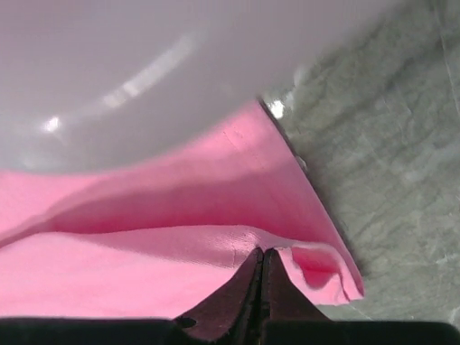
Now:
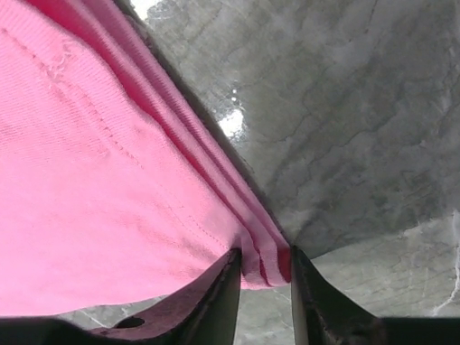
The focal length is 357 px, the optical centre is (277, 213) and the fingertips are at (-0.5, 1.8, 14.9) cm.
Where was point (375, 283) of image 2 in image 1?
[414, 293]
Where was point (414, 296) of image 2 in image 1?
[440, 302]
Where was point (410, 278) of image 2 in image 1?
[438, 290]
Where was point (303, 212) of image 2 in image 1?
[374, 250]
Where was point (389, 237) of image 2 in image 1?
[427, 264]
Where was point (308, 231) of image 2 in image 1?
[375, 262]
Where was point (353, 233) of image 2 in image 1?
[404, 262]
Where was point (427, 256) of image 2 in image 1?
[449, 275]
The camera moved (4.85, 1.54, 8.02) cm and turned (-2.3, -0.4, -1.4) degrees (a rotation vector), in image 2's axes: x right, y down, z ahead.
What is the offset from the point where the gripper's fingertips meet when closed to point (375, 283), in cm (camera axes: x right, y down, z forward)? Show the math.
Match in image 1: (414, 293)
Lens distortion: small
Corrected for the turn = (414, 293) rotated by (2.3, 0.4, 1.4) degrees = (414, 282)
Shift in x = 414 - 375 = 39 px
Pixels from centre = 414 - 277 = 137 px
Depth = (focal length · move right - pixels from centre · move ahead) / shift = (357 · 4.85 - 137 · 8.02) / 39 = (1731.45 - 1098.74) / 39 = 632.71 / 39 = 16.2 cm
Right of the camera = (x - centre x) · depth / focal length = (375 - 277) · 16.2 / 357 = 4.4 cm
Down from the camera = (y - centre y) · depth / focal length = (283 - 213) · 16.2 / 357 = 3.2 cm
Offset = (right, down, depth) - fingertips = (4.4, 3.2, 16.2) - (-0.5, 1.8, 14.9) = (4.9, 1.4, 1.3) cm
Would closing now pinch that exact spot? no
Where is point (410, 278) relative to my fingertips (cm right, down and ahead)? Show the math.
Match in image 1: (438, 290)
Lens distortion: small
Corrected for the turn = (438, 290) rotated by (2.3, 0.4, 1.4) degrees = (438, 279)
Shift in x = 438 - 410 = 28 px
Pixels from centre = 438 - 277 = 161 px
Depth = (focal length · move right - pixels from centre · move ahead) / shift = (357 · 4.85 - 161 · 8.02) / 28 = (1731.45 - 1291.22) / 28 = 440.23 / 28 = 15.7 cm
Right of the camera = (x - centre x) · depth / focal length = (410 - 277) · 15.7 / 357 = 5.8 cm
Down from the camera = (y - centre y) · depth / focal length = (278 - 213) · 15.7 / 357 = 2.9 cm
Offset = (right, down, depth) - fingertips = (5.8, 2.9, 15.7) - (-0.5, 1.8, 14.9) = (6.3, 1.1, 0.8) cm
Would closing now pinch that exact spot? no
